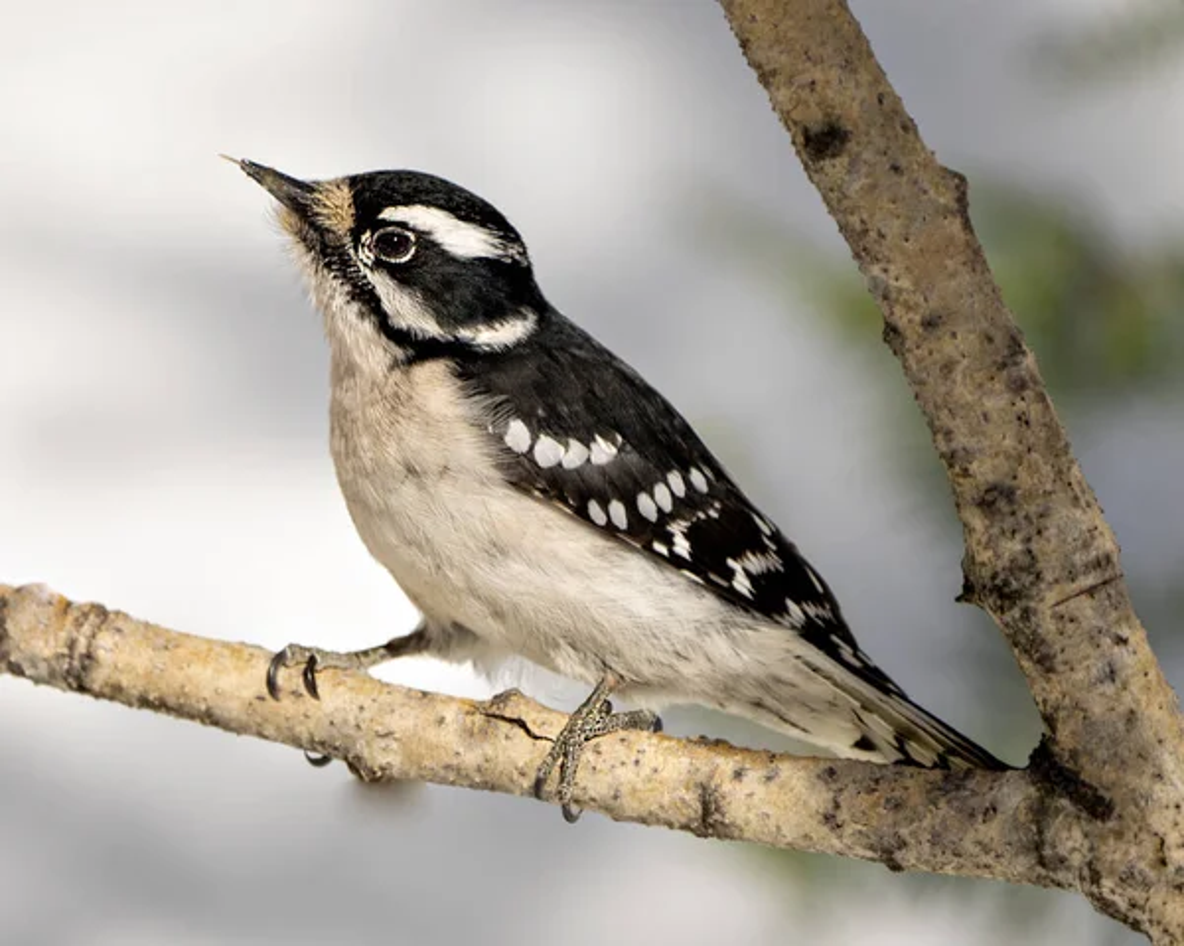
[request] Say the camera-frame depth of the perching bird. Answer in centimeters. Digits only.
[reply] 37.4
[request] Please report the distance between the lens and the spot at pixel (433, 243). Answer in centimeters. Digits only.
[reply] 37.7
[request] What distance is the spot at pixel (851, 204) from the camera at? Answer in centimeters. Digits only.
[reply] 30.3
